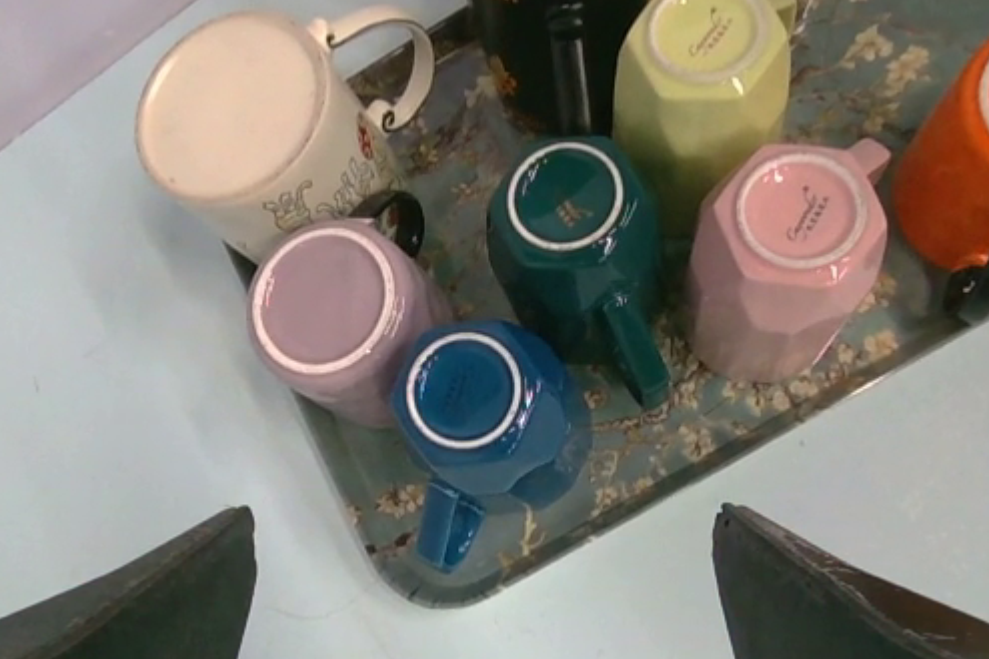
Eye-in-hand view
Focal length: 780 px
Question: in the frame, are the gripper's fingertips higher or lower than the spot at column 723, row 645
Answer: Higher.

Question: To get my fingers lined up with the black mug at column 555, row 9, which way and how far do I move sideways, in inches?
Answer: Right: 1.2 inches.

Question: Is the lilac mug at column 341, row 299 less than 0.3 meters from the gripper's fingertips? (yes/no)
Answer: Yes.

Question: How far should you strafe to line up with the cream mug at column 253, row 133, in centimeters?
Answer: Left: 10.7 centimeters.

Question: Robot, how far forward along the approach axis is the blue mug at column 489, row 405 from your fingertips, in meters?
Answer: 0.121 meters.

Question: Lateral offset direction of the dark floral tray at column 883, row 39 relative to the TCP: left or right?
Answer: Right.

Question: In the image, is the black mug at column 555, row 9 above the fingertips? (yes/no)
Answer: Yes.

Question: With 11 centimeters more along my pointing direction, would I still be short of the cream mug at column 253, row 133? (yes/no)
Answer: Yes.

